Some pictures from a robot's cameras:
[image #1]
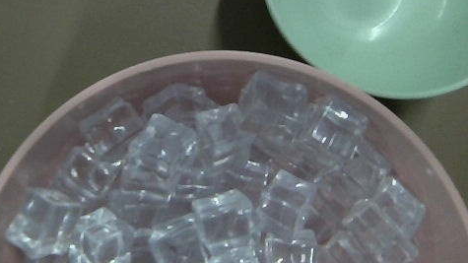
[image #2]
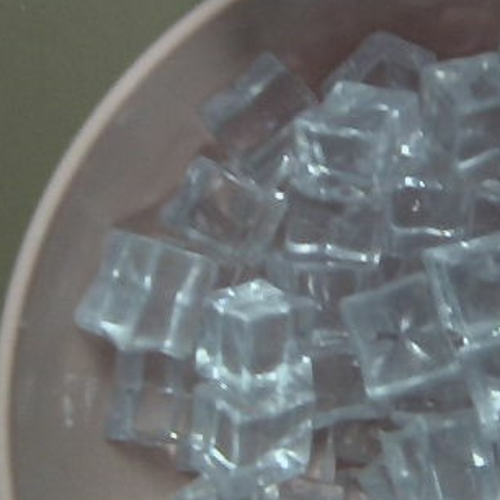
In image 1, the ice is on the left.
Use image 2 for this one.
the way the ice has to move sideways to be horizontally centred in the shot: right.
